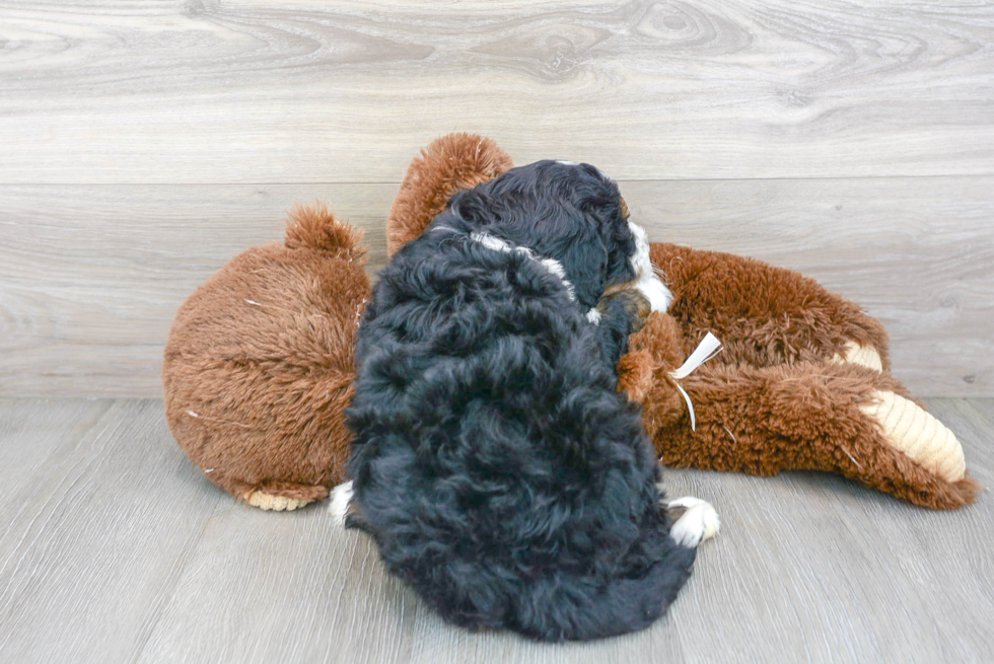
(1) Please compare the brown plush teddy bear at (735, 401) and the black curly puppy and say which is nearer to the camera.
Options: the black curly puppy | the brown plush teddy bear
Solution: the black curly puppy
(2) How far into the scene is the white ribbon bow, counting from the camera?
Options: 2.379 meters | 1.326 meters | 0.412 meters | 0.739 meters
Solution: 0.739 meters
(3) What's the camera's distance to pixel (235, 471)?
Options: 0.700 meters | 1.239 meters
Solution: 0.700 meters
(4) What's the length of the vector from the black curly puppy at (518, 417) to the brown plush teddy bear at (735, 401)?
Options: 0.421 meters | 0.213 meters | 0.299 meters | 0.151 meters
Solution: 0.213 meters
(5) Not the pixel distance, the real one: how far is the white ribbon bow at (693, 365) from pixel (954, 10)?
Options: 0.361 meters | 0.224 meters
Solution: 0.361 meters
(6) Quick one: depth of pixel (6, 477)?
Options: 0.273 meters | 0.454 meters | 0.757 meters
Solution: 0.757 meters
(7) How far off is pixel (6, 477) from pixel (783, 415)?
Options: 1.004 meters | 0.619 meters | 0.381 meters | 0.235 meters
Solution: 0.619 meters
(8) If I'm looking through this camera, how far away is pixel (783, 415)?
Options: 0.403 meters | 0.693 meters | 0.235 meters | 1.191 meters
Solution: 0.693 meters
